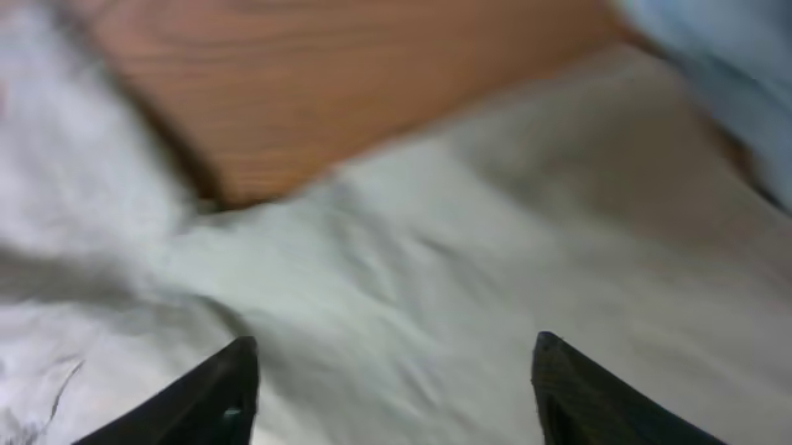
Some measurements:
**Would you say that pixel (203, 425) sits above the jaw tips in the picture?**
No.

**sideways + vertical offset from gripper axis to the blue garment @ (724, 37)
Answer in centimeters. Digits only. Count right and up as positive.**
(14, 7)

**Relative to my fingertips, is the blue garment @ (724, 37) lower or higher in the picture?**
Higher.

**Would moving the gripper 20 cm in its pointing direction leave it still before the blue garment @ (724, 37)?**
No.

